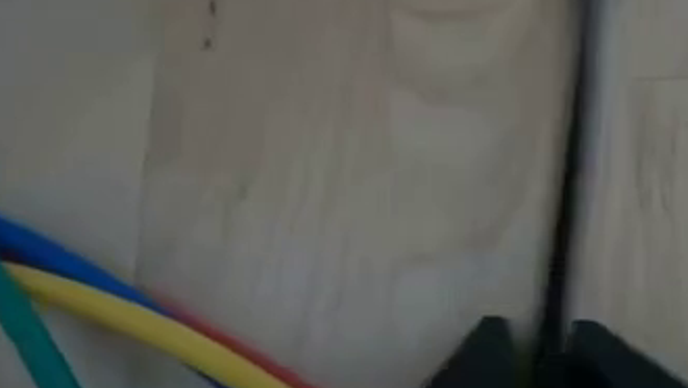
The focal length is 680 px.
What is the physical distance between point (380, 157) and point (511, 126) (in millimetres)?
23

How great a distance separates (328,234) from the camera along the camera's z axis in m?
0.12

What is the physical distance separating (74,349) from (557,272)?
7.9 cm

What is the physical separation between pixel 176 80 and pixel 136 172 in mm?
17

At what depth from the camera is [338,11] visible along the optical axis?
0.411 ft

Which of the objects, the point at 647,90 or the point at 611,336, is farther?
the point at 647,90

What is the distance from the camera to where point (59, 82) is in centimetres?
12.8

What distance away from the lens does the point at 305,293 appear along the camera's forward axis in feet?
0.37

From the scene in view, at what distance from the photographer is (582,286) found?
0.11 m

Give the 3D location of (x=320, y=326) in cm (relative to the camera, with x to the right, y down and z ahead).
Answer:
(-0.3, 2.1, 11.1)

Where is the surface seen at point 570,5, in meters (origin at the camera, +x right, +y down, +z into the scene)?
(0.041, -0.034, 0.120)

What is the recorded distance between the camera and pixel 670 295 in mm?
104

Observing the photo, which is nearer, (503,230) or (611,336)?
(611,336)

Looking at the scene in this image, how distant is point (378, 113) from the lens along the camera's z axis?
11.9cm

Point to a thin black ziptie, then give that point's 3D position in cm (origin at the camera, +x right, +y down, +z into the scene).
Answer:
[570,144], at (3.9, -0.9, 11.3)

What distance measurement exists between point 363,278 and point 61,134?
5.6 centimetres

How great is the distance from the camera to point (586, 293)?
107mm
